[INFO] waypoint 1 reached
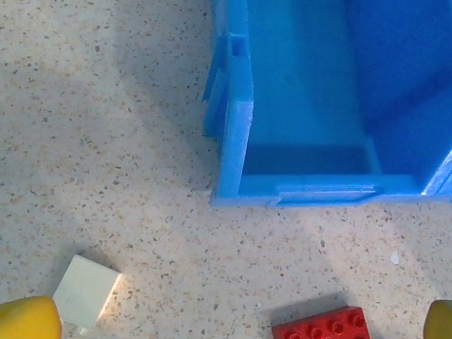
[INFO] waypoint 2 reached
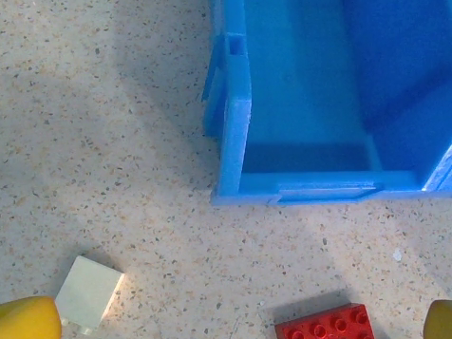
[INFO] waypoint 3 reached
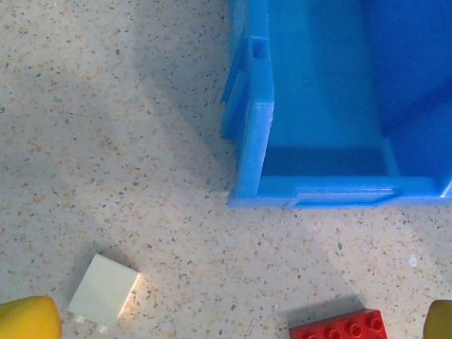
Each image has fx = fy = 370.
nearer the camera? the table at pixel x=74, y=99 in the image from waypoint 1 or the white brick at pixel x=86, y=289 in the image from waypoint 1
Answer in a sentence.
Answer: That would be the white brick.
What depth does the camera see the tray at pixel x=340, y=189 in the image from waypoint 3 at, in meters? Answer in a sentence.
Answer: I'd estimate 0.243m.
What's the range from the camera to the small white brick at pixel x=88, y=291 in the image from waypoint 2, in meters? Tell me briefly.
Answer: Looks like 0.233m.
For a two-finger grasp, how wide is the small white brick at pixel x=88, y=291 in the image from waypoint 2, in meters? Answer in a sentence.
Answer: It's about 0.033m across.
